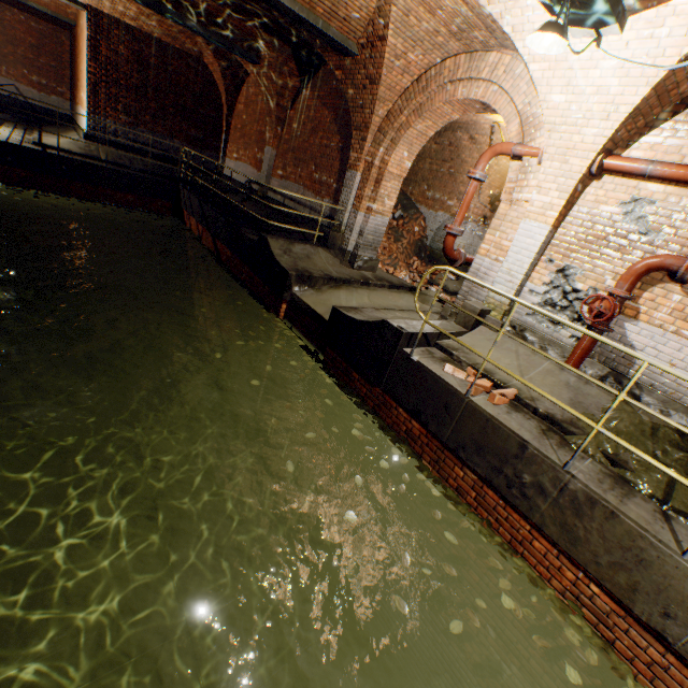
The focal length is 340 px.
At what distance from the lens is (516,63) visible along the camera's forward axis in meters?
5.74

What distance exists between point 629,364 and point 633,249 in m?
1.60

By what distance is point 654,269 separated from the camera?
14.7 feet

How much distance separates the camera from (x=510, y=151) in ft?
19.1

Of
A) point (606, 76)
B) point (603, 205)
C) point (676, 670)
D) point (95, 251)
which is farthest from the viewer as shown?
point (95, 251)

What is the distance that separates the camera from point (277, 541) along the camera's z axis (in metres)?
6.82

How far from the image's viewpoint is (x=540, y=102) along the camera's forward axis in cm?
506

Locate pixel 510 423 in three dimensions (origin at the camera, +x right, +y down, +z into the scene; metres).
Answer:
(1.95, 0.93, 4.04)

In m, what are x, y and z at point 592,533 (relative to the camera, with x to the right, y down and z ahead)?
(2.36, 1.80, 3.27)

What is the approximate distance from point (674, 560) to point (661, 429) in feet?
6.50

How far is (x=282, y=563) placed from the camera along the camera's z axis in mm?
6500

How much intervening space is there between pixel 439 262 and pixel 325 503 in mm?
9704

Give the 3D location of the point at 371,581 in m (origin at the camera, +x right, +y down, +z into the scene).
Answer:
(0.46, 3.94, 5.72)

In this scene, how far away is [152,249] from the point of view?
13.7 m

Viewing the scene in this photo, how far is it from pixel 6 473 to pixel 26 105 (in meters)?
21.0

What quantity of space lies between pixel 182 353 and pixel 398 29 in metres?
10.3

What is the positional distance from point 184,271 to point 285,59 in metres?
7.71

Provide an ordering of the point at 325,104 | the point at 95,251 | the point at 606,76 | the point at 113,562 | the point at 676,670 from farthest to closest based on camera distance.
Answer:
1. the point at 95,251
2. the point at 325,104
3. the point at 113,562
4. the point at 606,76
5. the point at 676,670

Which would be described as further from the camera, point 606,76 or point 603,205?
point 603,205

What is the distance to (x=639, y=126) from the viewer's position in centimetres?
463

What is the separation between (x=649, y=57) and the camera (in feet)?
12.8

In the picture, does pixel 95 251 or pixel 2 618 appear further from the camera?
pixel 95 251

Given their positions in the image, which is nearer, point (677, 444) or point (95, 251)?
point (677, 444)
